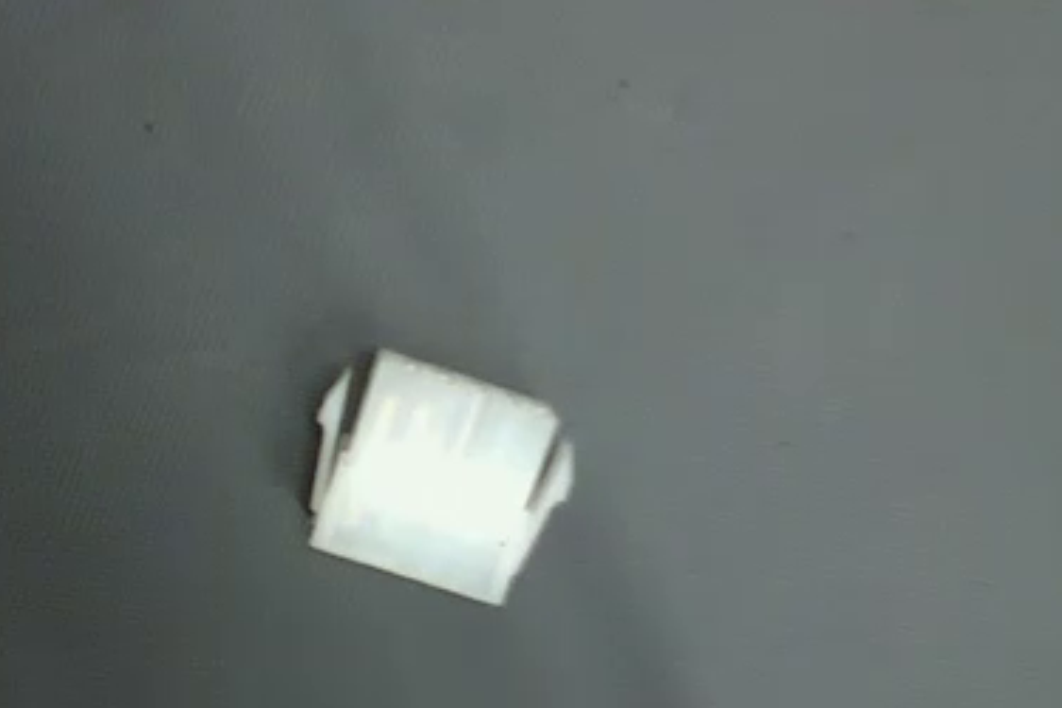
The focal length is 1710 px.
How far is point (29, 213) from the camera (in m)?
0.207
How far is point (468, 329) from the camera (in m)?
0.210
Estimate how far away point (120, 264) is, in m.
0.208
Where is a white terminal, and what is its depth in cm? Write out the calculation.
Position in the image: (434, 477)
Edges: (317, 438), (551, 516)
Size in the image = sqrt((551 - 317)^2 + (516 - 438)^2) = 247 px
Physical size: about 3.0 cm
Depth = focal length * physical size / size in the image = 1710 * 3.0 / 247 = 20.8 cm
